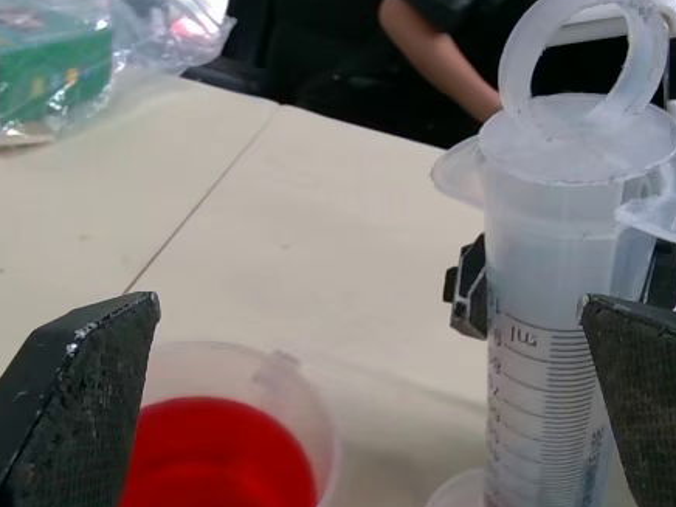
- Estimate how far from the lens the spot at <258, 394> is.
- Around 9.1 inches.
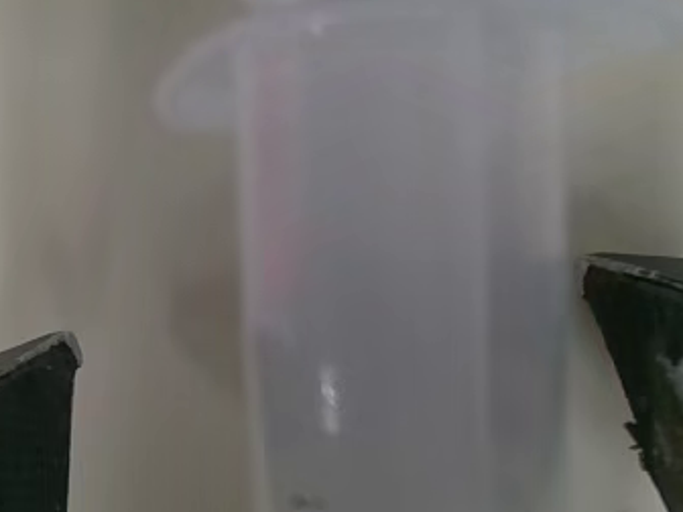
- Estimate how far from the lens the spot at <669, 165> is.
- Around 4.2 inches.
